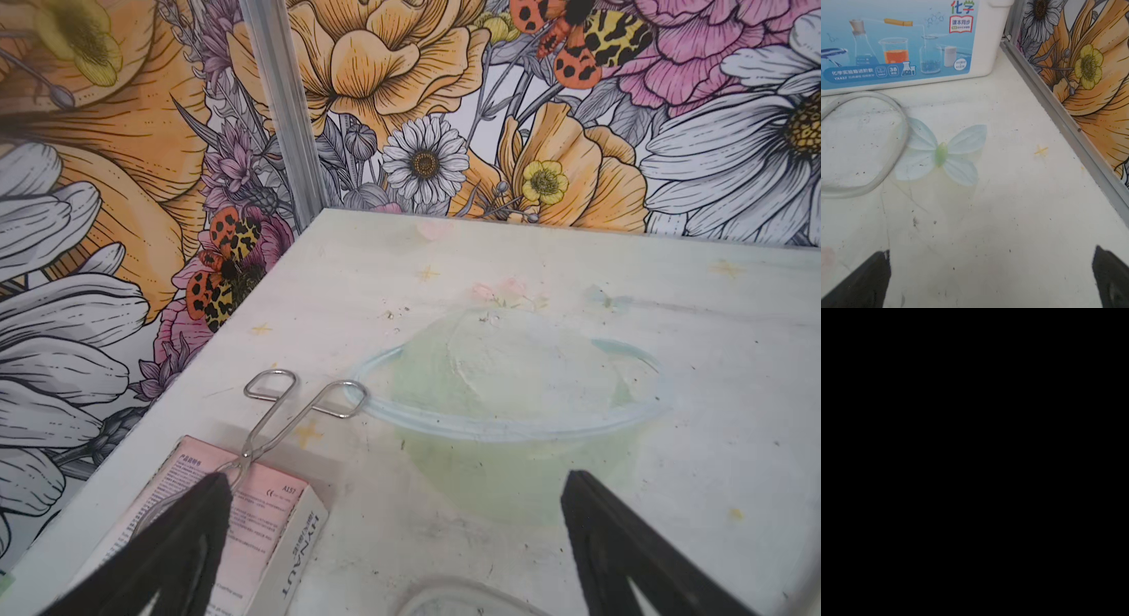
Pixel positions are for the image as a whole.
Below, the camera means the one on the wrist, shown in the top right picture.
Aiming the tool tip at the blue-lidded box at pixel (875, 36) without moving forward requires 125 mm left and 78 mm up.
The fingertips would draw level with the blue-lidded box at pixel (875, 36) after a forward move of 180 mm.
